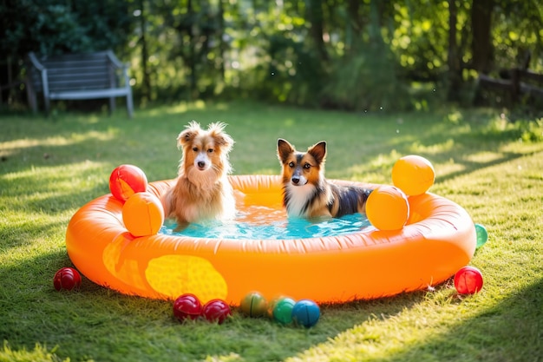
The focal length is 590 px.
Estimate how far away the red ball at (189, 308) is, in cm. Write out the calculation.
Edge pixels: (172, 307), (202, 307)
Physical size ≈ 19.8 cm
Size in pixels = 202 - 172 = 30 px
Depth = focal length × physical size / size in pixels = 590 × 19.8 / 30 = 389.4 cm
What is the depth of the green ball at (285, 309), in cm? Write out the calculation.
Edge pixels: (284, 297), (284, 324)
Physical size ≈ 18.0 cm
Size in pixels = 324 - 297 = 27 px
Depth = focal length × physical size / size in pixels = 590 × 18.0 / 27 = 393.3 cm
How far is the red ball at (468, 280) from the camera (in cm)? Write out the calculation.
Edge pixels: (453, 280), (483, 280)
Physical size ≈ 21.9 cm
Size in pixels = 483 - 453 = 30 px
Depth = focal length × physical size / size in pixels = 590 × 21.9 / 30 = 430.7 cm
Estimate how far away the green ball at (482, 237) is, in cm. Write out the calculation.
Edge pixels: (476, 223), (478, 248)
Physical size ≈ 22.5 cm
Size in pixels = √((478 - 476)² + (248 - 223)²) = 25 px
Depth = focal length × physical size / size in pixels = 590 × 22.5 / 25 = 531.0 cm
